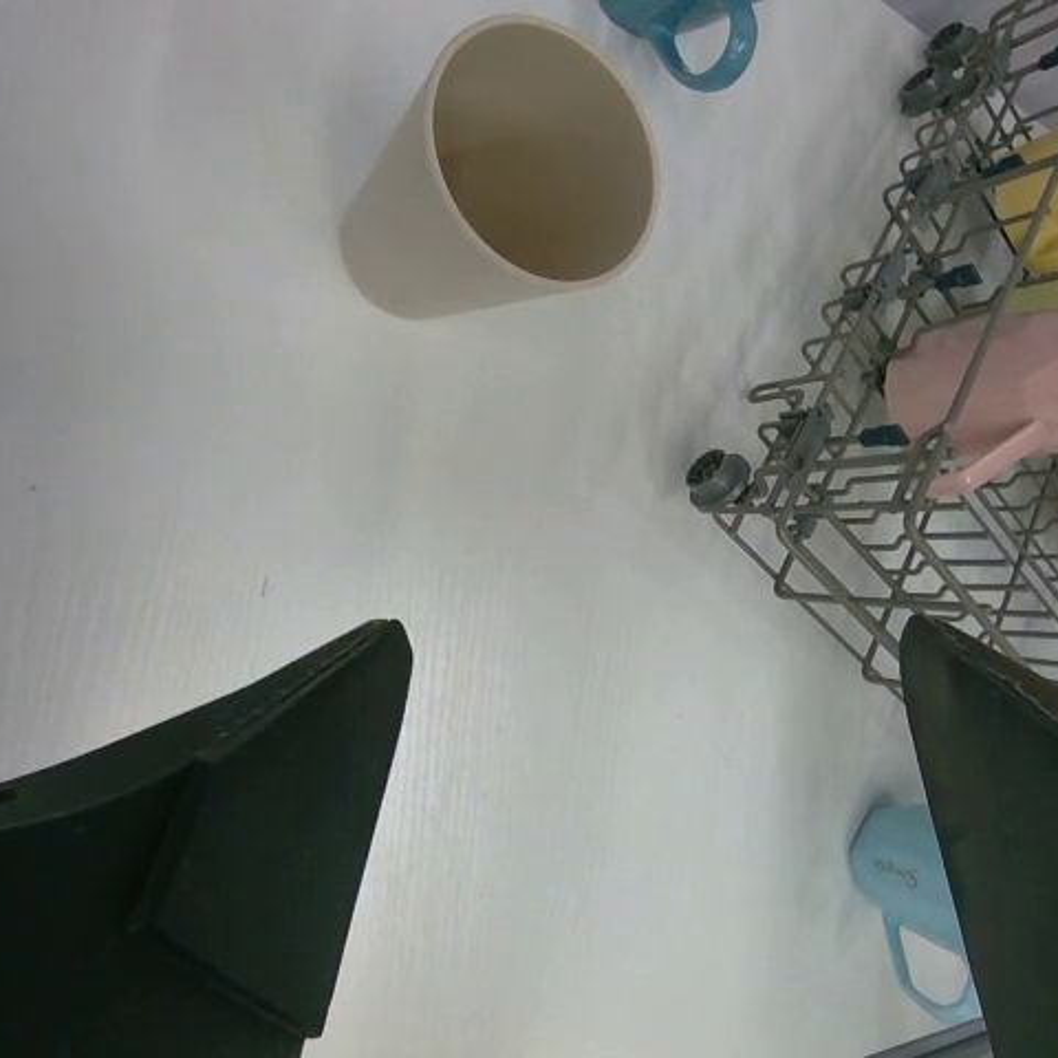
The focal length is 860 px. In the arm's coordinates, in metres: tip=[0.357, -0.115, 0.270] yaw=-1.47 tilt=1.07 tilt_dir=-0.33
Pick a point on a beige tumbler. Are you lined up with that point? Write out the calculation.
Beige tumbler: at (510, 188)
Going straight down, the gripper lands at: (283, 606)
Offset right in the picture ~ 0.073 m
Offset up in the picture ~ 0.175 m
Picture right, in the arm's axes = (cos(yaw), sin(yaw)) = (cos(-1.47), sin(-1.47)) = (0.101, -0.995)
Picture up, in the arm's axes = (-sin(yaw), cos(yaw)) = (0.995, 0.101)
Move = offset right * picture right + offset up * picture up = 0.073 * (0.101, -0.995) + 0.175 * (0.995, 0.101) = (0.181, -0.055) m
Target = tip + move = (0.357, -0.115) + (0.181, -0.055) = (0.538, -0.170) m
Distance to move = sqrt(0.181**2 + (-0.055)**2) = 0.189 m
Lined up (within 0.02 m)? 0.189 >= 0.02, so no
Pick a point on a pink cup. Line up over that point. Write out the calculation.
Pink cup: at (1039, 402)
Going straight down, the gripper lands at: (283, 606)
Offset right in the picture ~ 0.336 m
Offset up in the picture ~ 0.102 m
Picture right, in the arm's axes = (cos(yaw), sin(yaw)) = (cos(-1.47), sin(-1.47)) = (0.101, -0.995)
Picture up, in the arm's axes = (-sin(yaw), cos(yaw)) = (0.995, 0.101)
Move = offset right * picture right + offset up * picture up = 0.336 * (0.101, -0.995) + 0.102 * (0.995, 0.101) = (0.135, -0.324) m
Target = tip + move = (0.357, -0.115) + (0.135, -0.324) = (0.492, -0.439) m
Distance to move = sqrt(0.135**2 + (-0.324)**2) = 0.351 m
Lined up already (within 0.02 m)? 0.351 >= 0.02, so no
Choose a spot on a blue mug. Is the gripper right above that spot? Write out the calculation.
Blue mug: at (719, 76)
Going straight down, the gripper lands at: (283, 606)
Offset right in the picture ~ 0.164 m
Offset up in the picture ~ 0.242 m
Picture right, in the arm's axes = (cos(yaw), sin(yaw)) = (cos(-1.47), sin(-1.47)) = (0.101, -0.995)
Picture up, in the arm's axes = (-sin(yaw), cos(yaw)) = (0.995, 0.101)
Move = offset right * picture right + offset up * picture up = 0.164 * (0.101, -0.995) + 0.242 * (0.995, 0.101) = (0.257, -0.139) m
Target = tip + move = (0.357, -0.115) + (0.257, -0.139) = (0.614, -0.254) m
Distance to move = sqrt(0.257**2 + (-0.139)**2) = 0.292 m
Lined up (within 0.02 m)? 0.292 >= 0.02, so no
